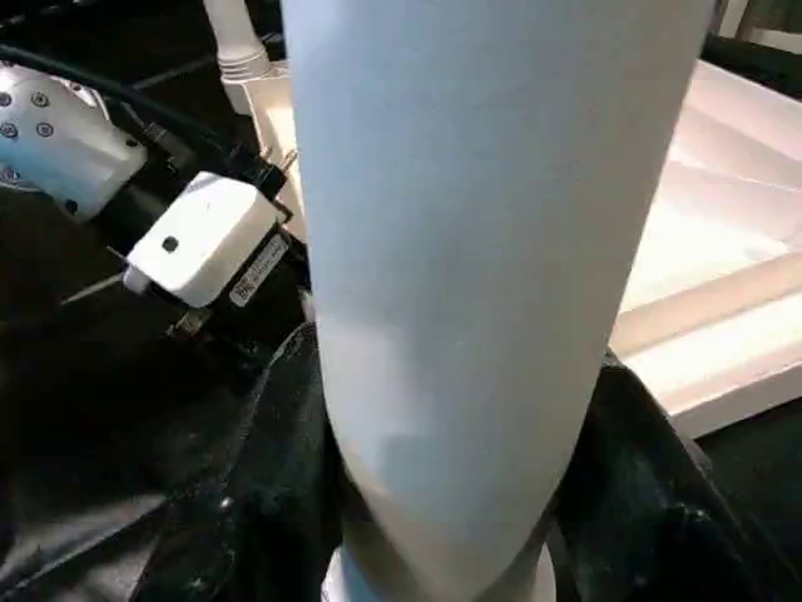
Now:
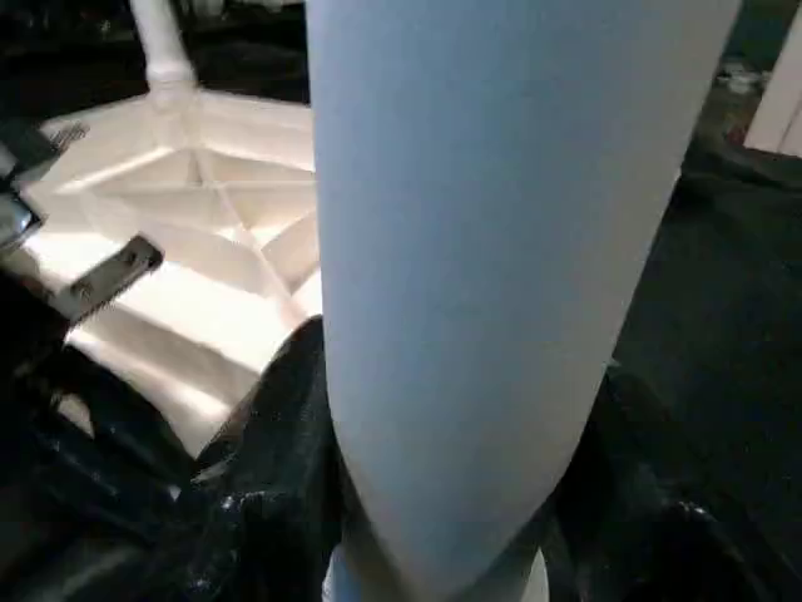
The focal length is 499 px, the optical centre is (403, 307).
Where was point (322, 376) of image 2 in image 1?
on the gripper
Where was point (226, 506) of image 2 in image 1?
on the gripper
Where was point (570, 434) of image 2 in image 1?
on the gripper
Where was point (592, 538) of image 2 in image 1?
on the gripper
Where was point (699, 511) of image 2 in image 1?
on the gripper
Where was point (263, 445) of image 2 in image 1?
on the gripper
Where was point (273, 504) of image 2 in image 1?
on the gripper
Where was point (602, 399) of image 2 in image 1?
on the gripper
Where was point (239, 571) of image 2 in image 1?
on the gripper
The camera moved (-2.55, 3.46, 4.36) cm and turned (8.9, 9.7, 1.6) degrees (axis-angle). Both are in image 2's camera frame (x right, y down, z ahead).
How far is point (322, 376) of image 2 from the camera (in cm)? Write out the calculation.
Match in image 1: it moves with the camera, so can't triangulate
Depth by eye ≈ 7.6 cm
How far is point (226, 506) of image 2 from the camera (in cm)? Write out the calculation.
Match in image 1: it moves with the camera, so can't triangulate
Depth by eye ≈ 5.4 cm
